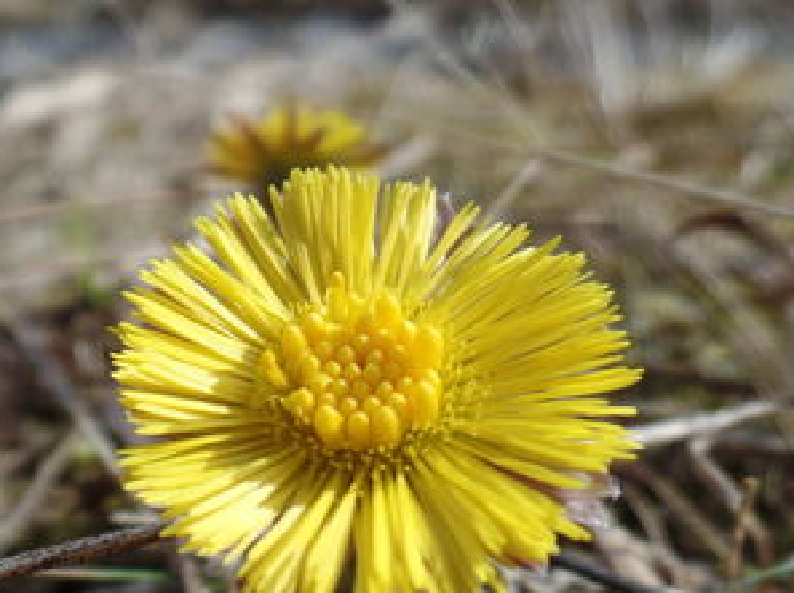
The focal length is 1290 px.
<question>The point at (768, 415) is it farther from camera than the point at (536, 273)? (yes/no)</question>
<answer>yes</answer>
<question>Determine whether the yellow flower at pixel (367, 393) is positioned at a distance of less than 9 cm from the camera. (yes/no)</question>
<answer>yes</answer>
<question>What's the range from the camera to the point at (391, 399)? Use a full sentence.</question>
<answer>The z-distance from the camera to the point at (391, 399) is 6.1 cm.</answer>
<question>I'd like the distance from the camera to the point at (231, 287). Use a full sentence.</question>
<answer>The picture puts the point at (231, 287) at a depth of 6.4 cm.</answer>
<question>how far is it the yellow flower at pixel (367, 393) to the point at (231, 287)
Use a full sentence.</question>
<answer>A straight line from the yellow flower at pixel (367, 393) to the point at (231, 287) would be 0.9 cm long.</answer>
